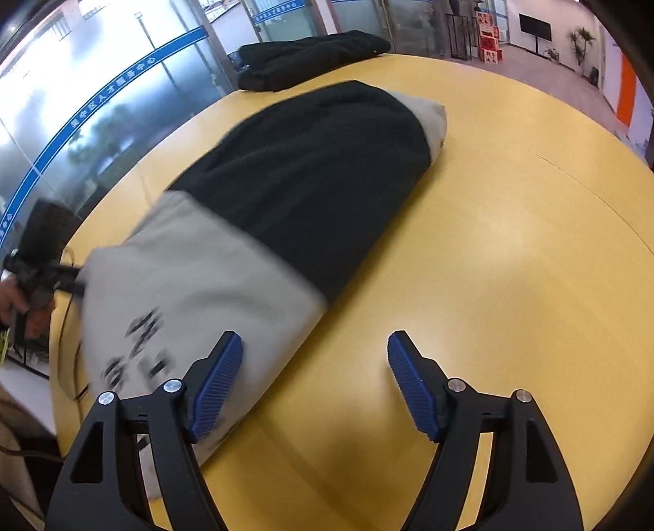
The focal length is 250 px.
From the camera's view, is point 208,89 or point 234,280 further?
point 208,89

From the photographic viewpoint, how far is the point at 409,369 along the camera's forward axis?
84 mm

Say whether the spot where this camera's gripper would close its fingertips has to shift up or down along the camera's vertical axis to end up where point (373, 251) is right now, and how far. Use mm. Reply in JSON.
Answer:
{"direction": "up", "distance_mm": 49}

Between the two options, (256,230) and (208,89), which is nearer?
(256,230)

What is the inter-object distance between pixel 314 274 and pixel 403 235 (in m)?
0.08

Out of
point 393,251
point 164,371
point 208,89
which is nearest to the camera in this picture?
point 164,371

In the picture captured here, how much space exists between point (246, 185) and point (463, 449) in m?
0.19

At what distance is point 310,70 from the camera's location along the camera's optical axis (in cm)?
45.4

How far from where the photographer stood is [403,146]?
0.553 ft

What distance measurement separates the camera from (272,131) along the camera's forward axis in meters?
0.19

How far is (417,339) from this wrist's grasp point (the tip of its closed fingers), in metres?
0.06

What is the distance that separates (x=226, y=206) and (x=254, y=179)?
2.7cm

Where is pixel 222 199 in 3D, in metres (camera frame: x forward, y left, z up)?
(0.172, 0.069, 0.052)

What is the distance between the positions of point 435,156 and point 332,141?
0.09 metres

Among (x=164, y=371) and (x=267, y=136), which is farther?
(x=267, y=136)

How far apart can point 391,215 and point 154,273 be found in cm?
17.4

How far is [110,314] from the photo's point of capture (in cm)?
15.1

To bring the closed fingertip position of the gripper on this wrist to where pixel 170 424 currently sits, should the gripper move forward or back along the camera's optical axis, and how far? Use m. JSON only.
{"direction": "back", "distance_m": 0.078}

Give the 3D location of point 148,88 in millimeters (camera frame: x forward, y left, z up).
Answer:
(1198, 1259, 1354)

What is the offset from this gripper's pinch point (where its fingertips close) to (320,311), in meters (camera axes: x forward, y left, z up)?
(0.003, -0.001, 0.014)

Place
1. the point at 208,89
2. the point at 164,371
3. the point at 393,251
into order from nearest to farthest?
the point at 164,371 → the point at 393,251 → the point at 208,89

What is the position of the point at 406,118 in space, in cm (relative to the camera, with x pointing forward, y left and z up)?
(16.8, -7.2, 12.2)

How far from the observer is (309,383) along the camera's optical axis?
0.443 feet

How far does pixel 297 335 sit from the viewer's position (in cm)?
12.7

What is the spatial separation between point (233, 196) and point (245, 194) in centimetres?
1.0

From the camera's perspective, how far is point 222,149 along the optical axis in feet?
0.67

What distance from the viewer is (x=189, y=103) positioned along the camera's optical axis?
1.48 m
